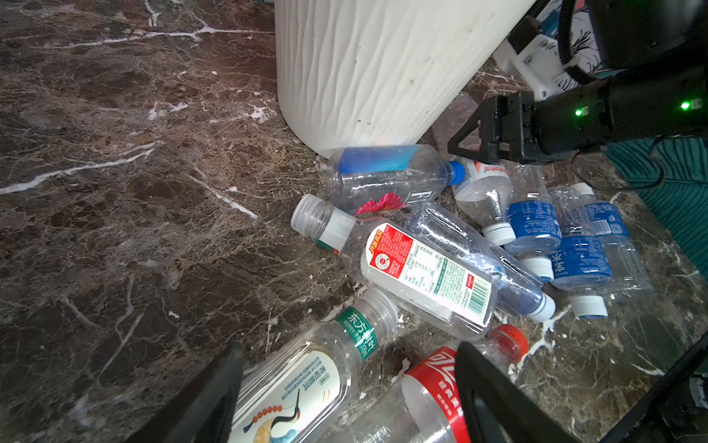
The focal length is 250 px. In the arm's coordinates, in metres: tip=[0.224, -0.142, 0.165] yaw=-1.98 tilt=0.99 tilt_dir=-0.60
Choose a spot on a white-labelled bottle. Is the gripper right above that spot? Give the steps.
White-labelled bottle: pixel (303, 383)
Going straight down, the gripper lands at: (305, 358)
Error right in the image: about 0.000 m
Error up in the image: about -0.014 m
Image right, in the arm's axes = (cos(yaw), sin(yaw)) = (cos(-1.98), sin(-1.98)) = (-0.398, -0.917)
Image up, in the arm's axes = (-sin(yaw), cos(yaw)) = (0.917, -0.398)
Move = error right * image right + error up * image up = 0.000 * (-0.398, -0.917) + (-0.014) * (0.917, -0.398) = (-0.013, 0.006) m
Goal = tip + move = (0.224, -0.142) + (-0.013, 0.006) = (0.211, -0.136) m
Length of the move = sqrt((-0.013)^2 + 0.006^2) = 0.014 m
Lined up (within 0.02 m)? 0.014 < 0.02, so yes
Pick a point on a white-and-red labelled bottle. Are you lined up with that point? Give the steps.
White-and-red labelled bottle: pixel (416, 412)
Going straight down, the gripper lands at: (305, 358)
Error right in the image: about 0.094 m
Error up in the image: about -0.036 m
Image right, in the arm's axes = (cos(yaw), sin(yaw)) = (cos(-1.98), sin(-1.98)) = (-0.398, -0.917)
Image up, in the arm's axes = (-sin(yaw), cos(yaw)) = (0.917, -0.398)
Move = error right * image right + error up * image up = 0.094 * (-0.398, -0.917) + (-0.036) * (0.917, -0.398) = (-0.070, -0.072) m
Goal = tip + move = (0.224, -0.142) + (-0.070, -0.072) = (0.154, -0.214) m
Length of the move = sqrt((-0.070)^2 + (-0.072)^2) = 0.100 m
Lined up (within 0.02 m)? 0.100 >= 0.02, so no
